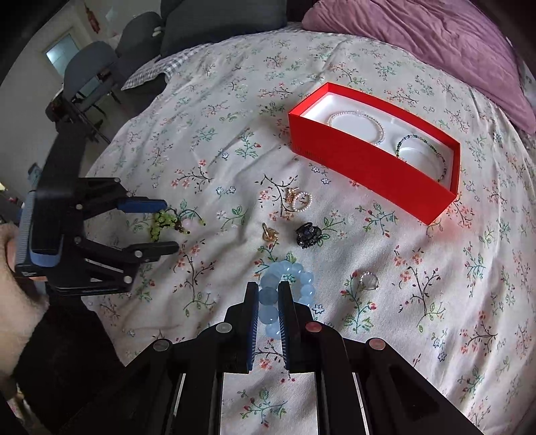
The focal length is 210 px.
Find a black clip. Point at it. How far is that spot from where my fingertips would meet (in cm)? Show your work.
Where the fingertips would meet: at (270, 292), depth ≈ 12.9 cm
Black clip: at (308, 234), depth ≈ 17.7 cm
Ahead = object depth - fingertip depth = 17.7 - 12.9 = 4.8 cm
Right of the fingertips ≈ 3.4 cm
Down from the fingertips ≈ -3.7 cm
Total distance = √(ahead² + right² + down²) = √(4.8² + 3.4² + (-3.7)²) = 6.9 cm
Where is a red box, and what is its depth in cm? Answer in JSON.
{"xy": [372, 161], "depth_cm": 16.2}
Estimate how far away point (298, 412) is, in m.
0.118
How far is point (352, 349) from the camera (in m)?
0.066
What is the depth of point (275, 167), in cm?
22.0
